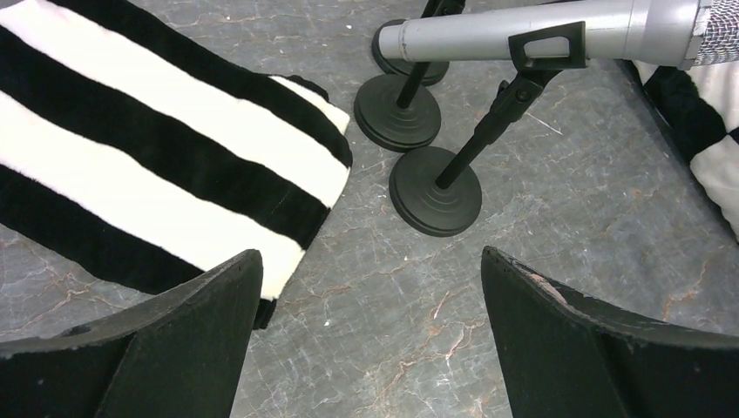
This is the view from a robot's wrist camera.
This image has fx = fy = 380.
Operator: Point x=405, y=208 from point x=430, y=103, distance?
(A) 3.4 centimeters
(B) 7.3 centimeters
(C) 15.6 centimeters
Robot: (C) 15.6 centimeters
Operator: Tell me the distance from the camera to point x=315, y=310.
(A) 145.0 centimeters
(B) 71.5 centimeters
(C) 35.2 centimeters
(D) 294.2 centimeters
Robot: (C) 35.2 centimeters
Operator: I'm checking: point x=344, y=113 further than 30 centimeters from the camera?
(A) Yes
(B) No
Robot: (A) Yes
Operator: Please report the distance between the lens and point x=613, y=106.
(A) 16.8 centimeters
(B) 39.9 centimeters
(C) 25.9 centimeters
(D) 61.3 centimeters
Robot: (D) 61.3 centimeters
